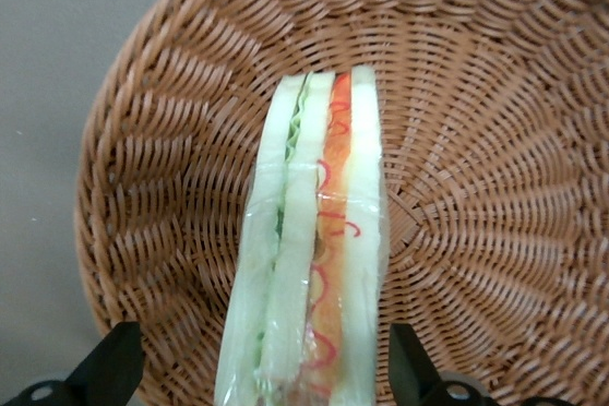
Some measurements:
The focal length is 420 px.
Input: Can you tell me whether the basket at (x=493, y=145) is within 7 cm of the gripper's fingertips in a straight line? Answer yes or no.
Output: No
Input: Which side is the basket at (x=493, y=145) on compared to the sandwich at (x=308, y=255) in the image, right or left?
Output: right
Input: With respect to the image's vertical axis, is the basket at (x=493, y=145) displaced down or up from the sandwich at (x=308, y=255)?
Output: up
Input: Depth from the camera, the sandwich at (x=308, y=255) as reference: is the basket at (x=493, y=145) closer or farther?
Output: farther
